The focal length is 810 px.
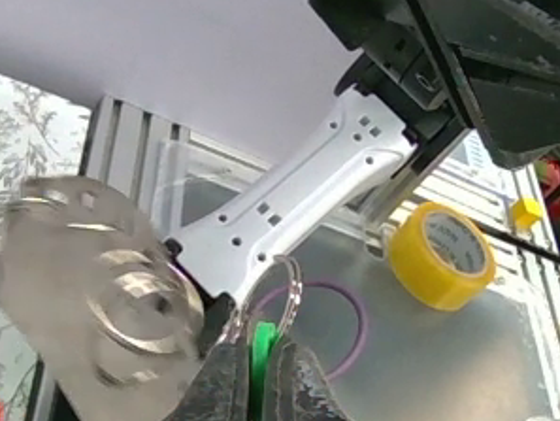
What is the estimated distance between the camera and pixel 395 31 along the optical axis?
32.8 cm

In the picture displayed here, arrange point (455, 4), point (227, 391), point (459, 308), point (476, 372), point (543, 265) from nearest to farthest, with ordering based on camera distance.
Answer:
point (227, 391)
point (455, 4)
point (476, 372)
point (459, 308)
point (543, 265)

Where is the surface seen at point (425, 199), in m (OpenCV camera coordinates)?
(0.166, -0.012, 0.933)

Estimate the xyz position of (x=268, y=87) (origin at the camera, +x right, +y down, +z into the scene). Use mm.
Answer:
(-11, -115, 774)

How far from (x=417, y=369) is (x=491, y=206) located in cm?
31.9

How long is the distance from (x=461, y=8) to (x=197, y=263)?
1.094 ft

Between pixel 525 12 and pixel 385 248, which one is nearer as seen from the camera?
pixel 525 12

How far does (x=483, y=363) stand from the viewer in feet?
2.644

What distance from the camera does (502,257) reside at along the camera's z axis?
94.3 cm

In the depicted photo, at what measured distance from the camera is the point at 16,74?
2.471 ft

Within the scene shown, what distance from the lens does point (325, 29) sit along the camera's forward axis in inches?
28.86

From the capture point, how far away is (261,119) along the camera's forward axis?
80.1cm

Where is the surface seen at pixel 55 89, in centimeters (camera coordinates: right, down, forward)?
(-21.0, -11.2, 76.6)

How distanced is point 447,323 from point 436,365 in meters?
0.061

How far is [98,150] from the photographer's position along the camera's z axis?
0.721 meters

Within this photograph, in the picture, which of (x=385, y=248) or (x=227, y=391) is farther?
(x=385, y=248)

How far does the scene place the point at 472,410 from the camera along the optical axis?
0.752 m

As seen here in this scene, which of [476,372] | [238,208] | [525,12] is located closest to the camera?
[525,12]

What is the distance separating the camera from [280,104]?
0.790m

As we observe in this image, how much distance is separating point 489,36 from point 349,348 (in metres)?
0.580

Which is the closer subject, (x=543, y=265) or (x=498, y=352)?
(x=498, y=352)

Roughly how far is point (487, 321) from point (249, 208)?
430 mm

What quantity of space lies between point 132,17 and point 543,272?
56.4 centimetres
